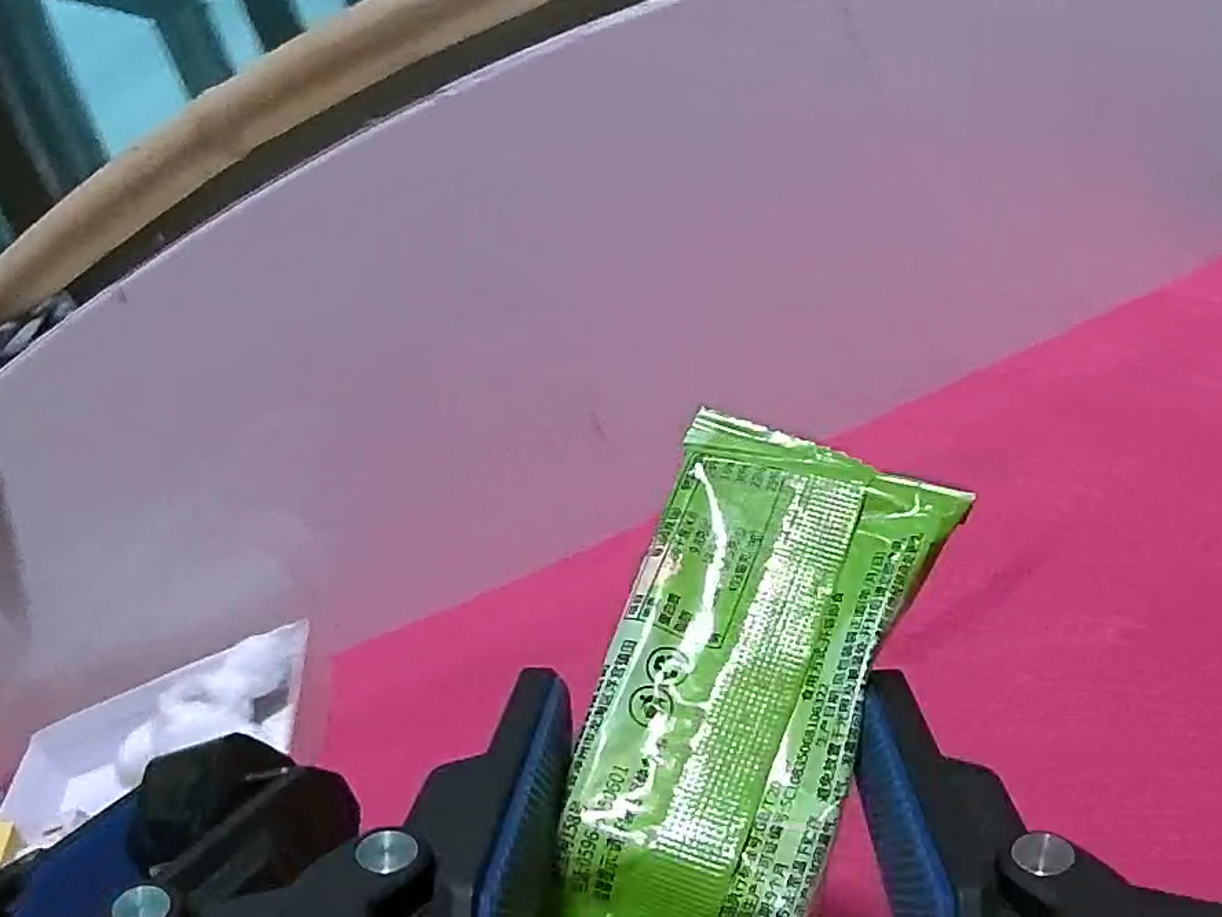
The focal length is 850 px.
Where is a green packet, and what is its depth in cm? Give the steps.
Position in the image: (713, 759)
Edge pixels: (599, 682), (852, 759)
Size in the image = sqrt((852 - 599)^2 + (759 - 682)^2) = 264 px
Actual size ≈ 3.7 cm
Depth = focal length * actual size / size in the image = 850 * 3.7 / 264 = 11.9 cm
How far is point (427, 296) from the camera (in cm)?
39.2
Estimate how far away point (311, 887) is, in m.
0.069
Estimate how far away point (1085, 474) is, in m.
0.362
